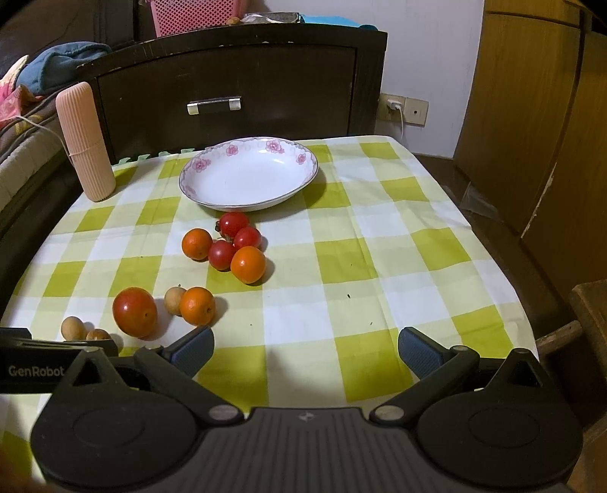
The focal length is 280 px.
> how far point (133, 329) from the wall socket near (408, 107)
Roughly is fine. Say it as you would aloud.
Nine hundred twenty-eight millimetres.
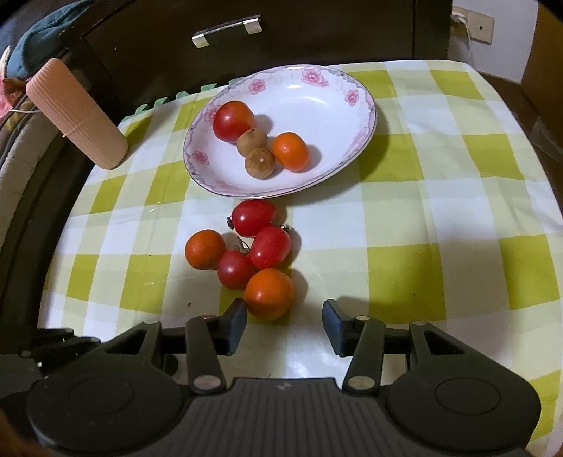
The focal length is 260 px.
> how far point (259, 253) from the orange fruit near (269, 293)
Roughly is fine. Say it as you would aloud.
Thirty-one millimetres.
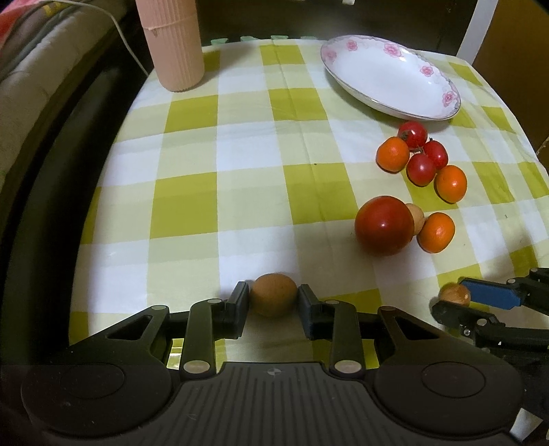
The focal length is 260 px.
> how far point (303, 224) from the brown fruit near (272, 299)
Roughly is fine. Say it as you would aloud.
Sixty-nine millimetres.
